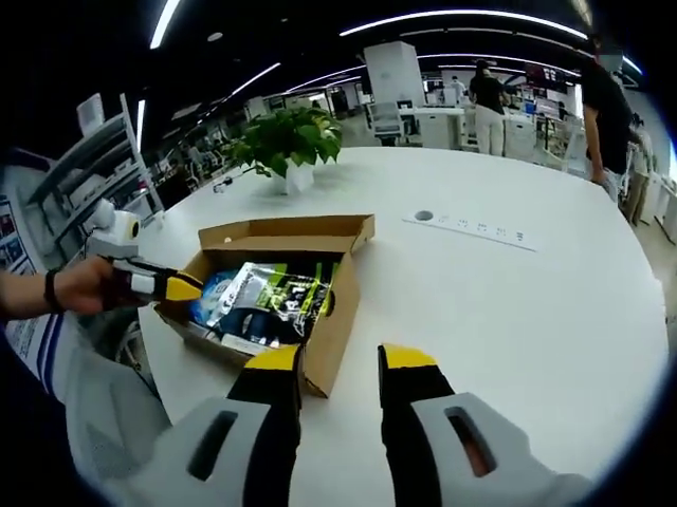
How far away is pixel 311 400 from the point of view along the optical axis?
209mm

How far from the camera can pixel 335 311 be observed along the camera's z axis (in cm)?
22.8

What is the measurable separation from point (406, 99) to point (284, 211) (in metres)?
5.23

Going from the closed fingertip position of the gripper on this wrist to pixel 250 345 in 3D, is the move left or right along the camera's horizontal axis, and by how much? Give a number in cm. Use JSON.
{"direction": "left", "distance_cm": 10.7}

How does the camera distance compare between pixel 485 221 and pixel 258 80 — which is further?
pixel 258 80

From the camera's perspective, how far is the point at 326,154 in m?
0.67

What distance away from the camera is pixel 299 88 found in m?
4.99

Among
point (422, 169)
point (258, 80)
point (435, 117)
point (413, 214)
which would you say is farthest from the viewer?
point (258, 80)

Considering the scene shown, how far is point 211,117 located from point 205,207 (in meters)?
5.78

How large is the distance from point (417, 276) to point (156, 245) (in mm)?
1040

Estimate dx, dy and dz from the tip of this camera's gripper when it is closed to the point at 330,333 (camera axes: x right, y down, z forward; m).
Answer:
(-0.021, 0.031, 0.090)

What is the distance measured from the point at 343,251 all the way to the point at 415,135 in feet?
11.53

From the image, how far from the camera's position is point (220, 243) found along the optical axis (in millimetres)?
406

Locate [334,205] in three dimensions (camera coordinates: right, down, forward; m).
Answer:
(-0.013, -0.116, 0.578)

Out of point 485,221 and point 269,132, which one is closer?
point 485,221

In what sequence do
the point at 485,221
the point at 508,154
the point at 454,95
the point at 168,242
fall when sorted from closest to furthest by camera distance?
the point at 485,221 < the point at 168,242 < the point at 508,154 < the point at 454,95

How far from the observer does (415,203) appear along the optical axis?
0.50 meters

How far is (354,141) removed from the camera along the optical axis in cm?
435.8

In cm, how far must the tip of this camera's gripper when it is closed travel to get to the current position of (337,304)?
10.8

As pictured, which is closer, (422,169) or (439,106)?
(422,169)

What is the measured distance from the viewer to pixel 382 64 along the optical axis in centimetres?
386.2

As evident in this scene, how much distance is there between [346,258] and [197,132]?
660.3 centimetres

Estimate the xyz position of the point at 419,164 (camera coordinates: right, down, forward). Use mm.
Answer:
(281, -301, 712)

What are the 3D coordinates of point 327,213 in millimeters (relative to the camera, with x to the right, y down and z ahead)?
(-30, -88, 549)

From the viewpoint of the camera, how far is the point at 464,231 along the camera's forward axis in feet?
1.24

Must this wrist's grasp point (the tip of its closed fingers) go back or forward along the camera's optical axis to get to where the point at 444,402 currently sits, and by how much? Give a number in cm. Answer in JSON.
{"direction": "back", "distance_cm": 7.4}
